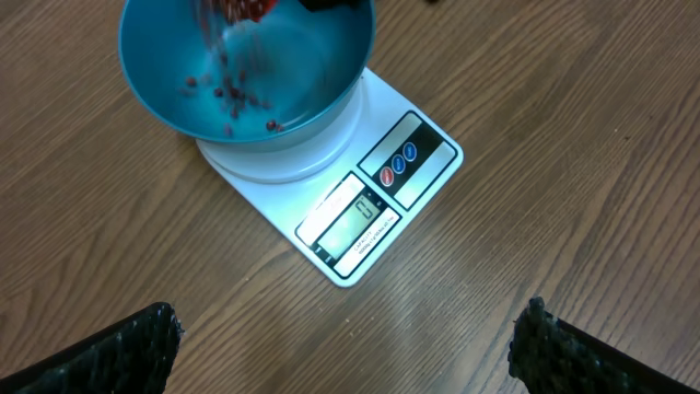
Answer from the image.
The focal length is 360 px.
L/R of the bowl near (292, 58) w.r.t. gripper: left
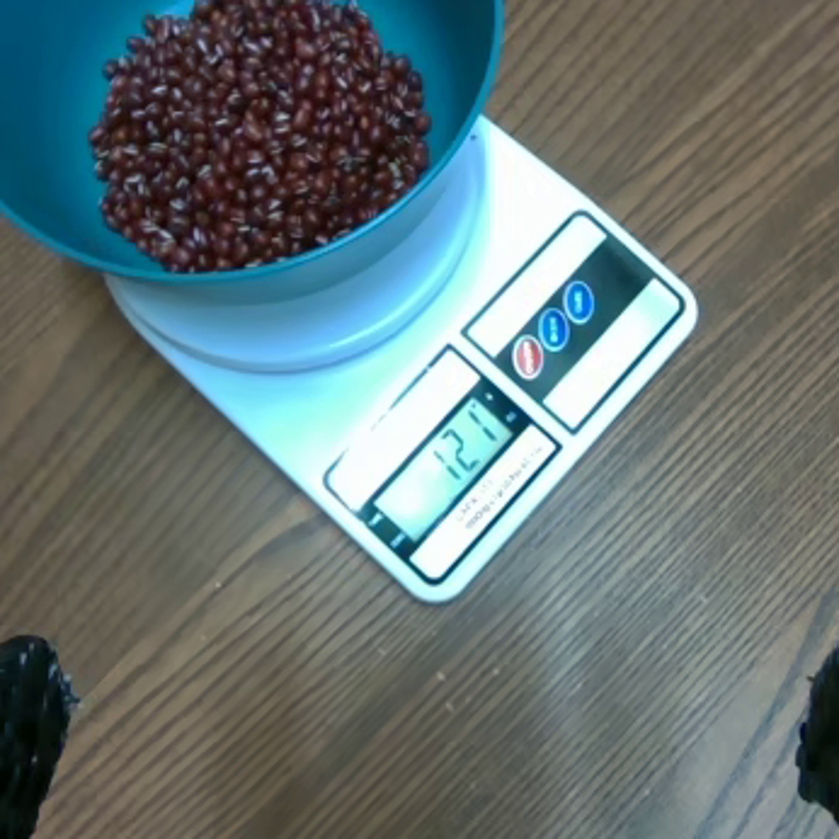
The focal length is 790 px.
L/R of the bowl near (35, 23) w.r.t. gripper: left
